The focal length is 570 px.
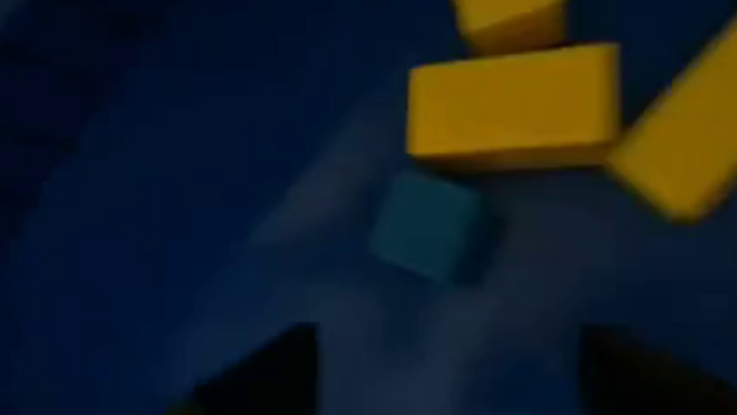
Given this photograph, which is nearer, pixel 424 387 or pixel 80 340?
pixel 424 387

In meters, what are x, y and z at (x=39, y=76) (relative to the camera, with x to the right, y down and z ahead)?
(-0.129, -0.051, 0.233)

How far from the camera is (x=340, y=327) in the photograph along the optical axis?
0.674ft

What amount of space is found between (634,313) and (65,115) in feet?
0.775

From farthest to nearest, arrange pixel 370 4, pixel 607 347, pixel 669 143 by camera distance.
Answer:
pixel 370 4 → pixel 669 143 → pixel 607 347

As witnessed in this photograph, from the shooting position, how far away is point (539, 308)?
18.1 cm

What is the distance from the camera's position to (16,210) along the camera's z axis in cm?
25.7

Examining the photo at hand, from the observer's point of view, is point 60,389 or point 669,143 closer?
point 669,143

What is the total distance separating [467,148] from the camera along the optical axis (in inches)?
7.02

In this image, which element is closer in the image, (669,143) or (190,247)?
(669,143)

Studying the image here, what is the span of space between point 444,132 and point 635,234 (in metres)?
0.069

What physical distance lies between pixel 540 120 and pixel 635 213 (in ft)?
0.144

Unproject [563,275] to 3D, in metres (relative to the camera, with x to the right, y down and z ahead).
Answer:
(0.063, 0.022, 0.181)

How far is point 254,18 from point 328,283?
116mm

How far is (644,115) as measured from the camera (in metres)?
0.183

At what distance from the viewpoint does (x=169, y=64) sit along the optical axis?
9.98 inches

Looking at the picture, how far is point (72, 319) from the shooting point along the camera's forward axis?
0.810 ft

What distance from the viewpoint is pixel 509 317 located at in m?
0.184

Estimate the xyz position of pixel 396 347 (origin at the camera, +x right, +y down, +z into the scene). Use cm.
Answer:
(1.0, 4.9, 19.6)

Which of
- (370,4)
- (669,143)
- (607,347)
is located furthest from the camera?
(370,4)

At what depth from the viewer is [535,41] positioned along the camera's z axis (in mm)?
191

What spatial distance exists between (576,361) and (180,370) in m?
0.150

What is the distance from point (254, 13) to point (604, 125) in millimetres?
152
